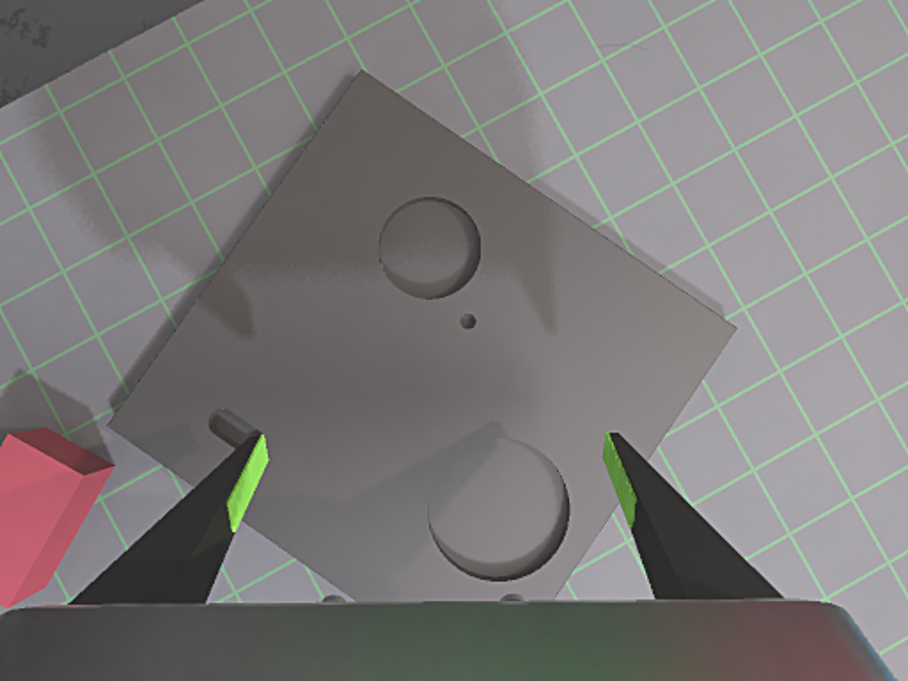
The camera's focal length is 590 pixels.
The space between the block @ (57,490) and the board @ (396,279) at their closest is 0.014 meters.
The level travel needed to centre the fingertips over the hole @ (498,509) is 0.038 meters.
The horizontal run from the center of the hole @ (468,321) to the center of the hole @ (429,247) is 0.032 meters.
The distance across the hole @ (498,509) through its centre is 0.054 meters.
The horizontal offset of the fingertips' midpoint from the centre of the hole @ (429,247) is 0.071 meters.
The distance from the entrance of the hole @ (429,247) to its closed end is 0.006 meters.
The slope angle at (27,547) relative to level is 0 degrees.
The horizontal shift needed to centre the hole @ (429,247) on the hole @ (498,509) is 0.103 meters.
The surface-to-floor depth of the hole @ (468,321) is 0.003 meters.
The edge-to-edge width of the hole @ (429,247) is 0.040 meters.
